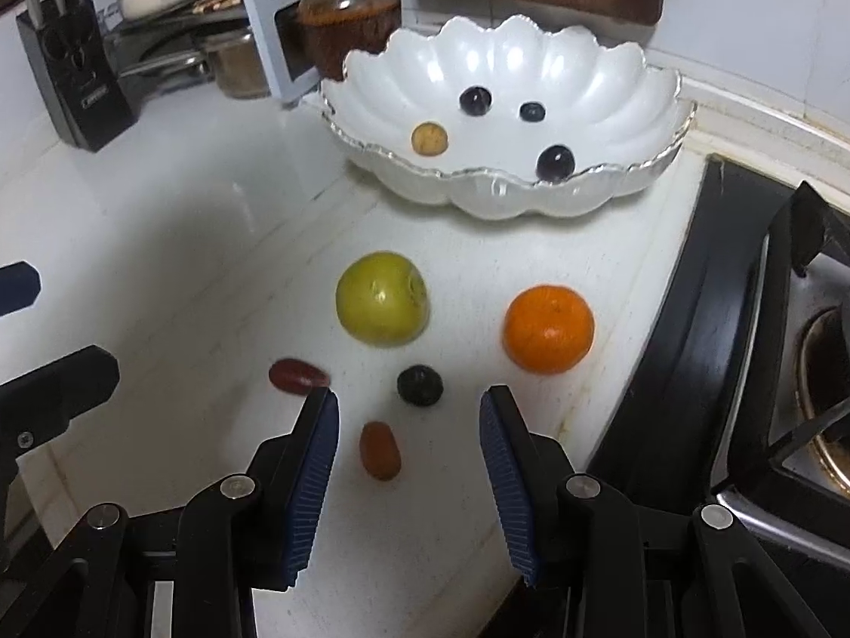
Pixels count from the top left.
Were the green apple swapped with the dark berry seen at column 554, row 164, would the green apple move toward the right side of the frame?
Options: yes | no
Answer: yes
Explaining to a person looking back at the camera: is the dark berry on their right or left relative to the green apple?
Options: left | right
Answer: left
